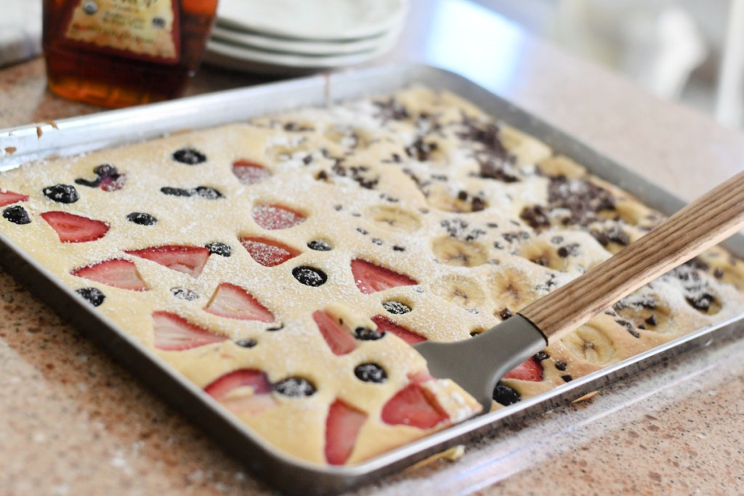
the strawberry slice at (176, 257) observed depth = 60.9 cm
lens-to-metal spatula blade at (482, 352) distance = 56.7 cm
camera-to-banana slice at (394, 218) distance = 69.0 cm
